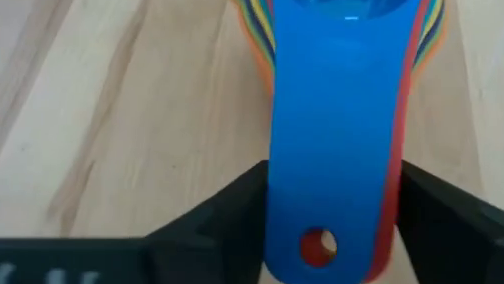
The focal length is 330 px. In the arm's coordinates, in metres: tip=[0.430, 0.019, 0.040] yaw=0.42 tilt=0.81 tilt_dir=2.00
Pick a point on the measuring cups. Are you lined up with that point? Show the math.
Measuring cups: pixel (339, 85)
Spot straight below the gripper: (329, 172)
Offset right in the picture ≈ 0.001 m
Offset up in the picture ≈ 0.014 m
Picture right, in the arm's axes = (cos(yaw), sin(yaw)) = (cos(0.42), sin(0.42)) = (0.913, 0.408)
Picture up, in the arm's axes = (-sin(yaw), cos(yaw)) = (-0.408, 0.913)
Move = offset right × picture right + offset up × picture up = 0.001 × (0.913, 0.408) + 0.014 × (-0.408, 0.913) = (-0.005, 0.013) m
New position = tip + move = (0.430, 0.019) + (-0.005, 0.013) = (0.425, 0.032) m
Length of the move = √((-0.005)² + 0.013²) = 0.014 m
Lined up (within 0.02 m)? 0.014 < 0.02, so yes
